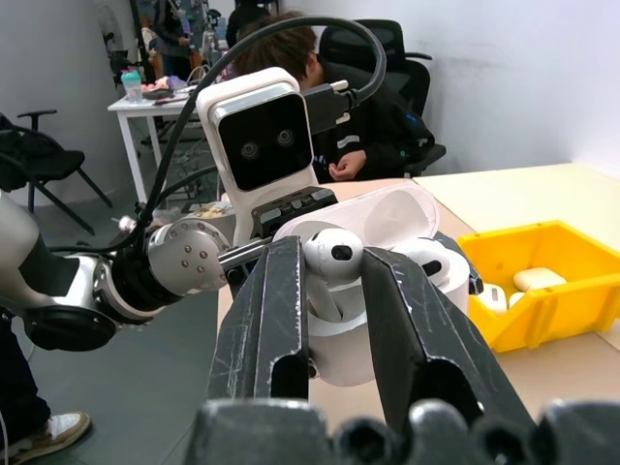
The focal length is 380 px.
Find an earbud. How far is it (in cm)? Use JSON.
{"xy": [427, 252], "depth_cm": 11.2}
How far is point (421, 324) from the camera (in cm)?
6.4
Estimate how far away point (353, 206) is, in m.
0.119
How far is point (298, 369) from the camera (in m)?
0.059
